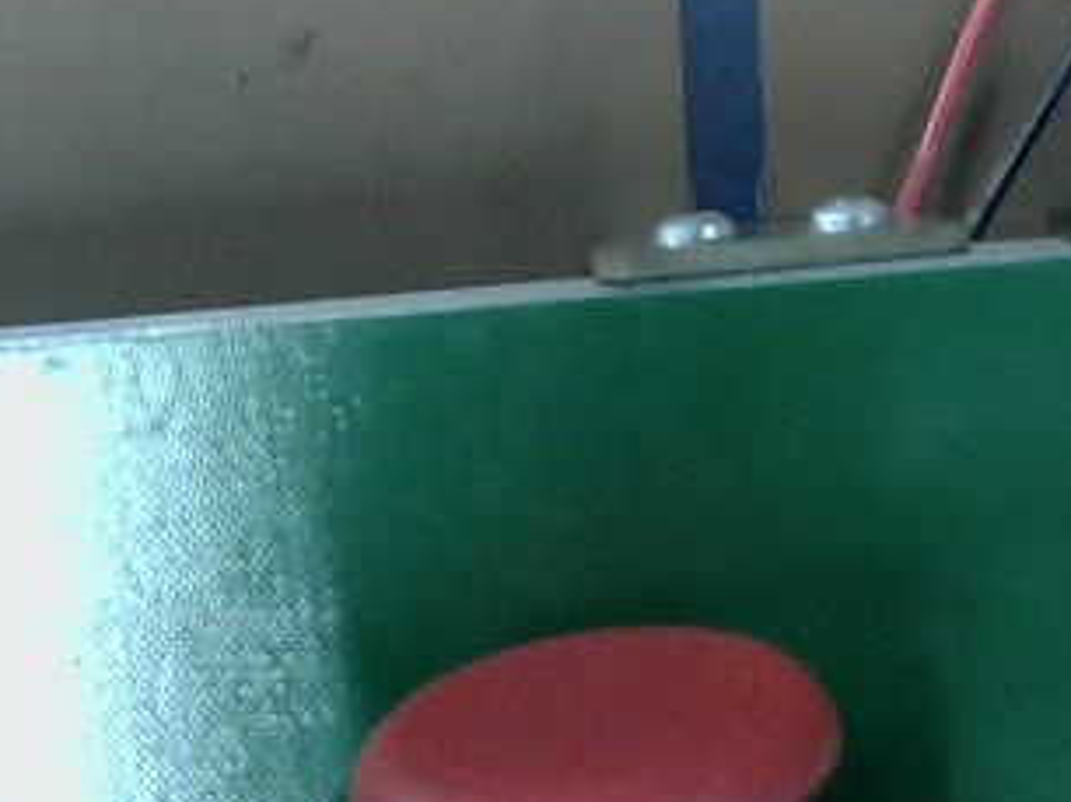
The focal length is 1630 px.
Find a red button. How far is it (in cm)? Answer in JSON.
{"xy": [596, 775], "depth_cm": 13.1}
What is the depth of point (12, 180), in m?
0.222
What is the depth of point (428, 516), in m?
0.152
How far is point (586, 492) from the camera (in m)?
0.150
